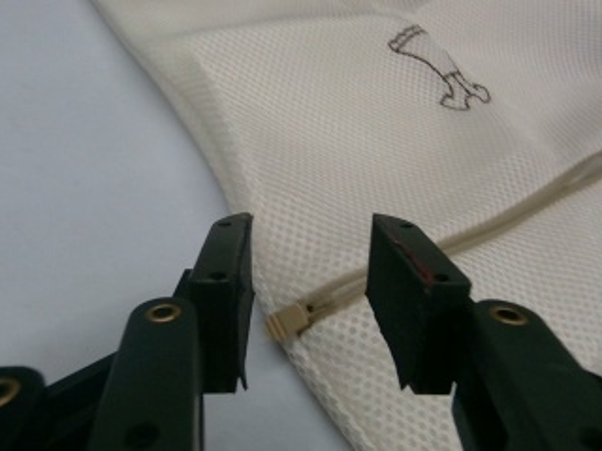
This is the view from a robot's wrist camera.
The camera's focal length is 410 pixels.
Question: Determine the additional camera distance of the spot at (569, 175) over the spot at (324, 232). Reply in plain English.
Answer: Approximately 6.9 cm.

Question: Which is nearer to us in this shot, the spot at (49, 235) or the spot at (209, 348)? Reply in plain English.
Answer: Closer: the spot at (209, 348)

Question: how far away is the spot at (324, 356) from the camera in this shot
Reply in plain English.
Answer: That's 15.7 cm.

Question: Which is closer to the camera if you compare the spot at (601, 96) and the spot at (333, 271)? Reply in plain English.
Answer: It looks like the spot at (333, 271) is nearer.

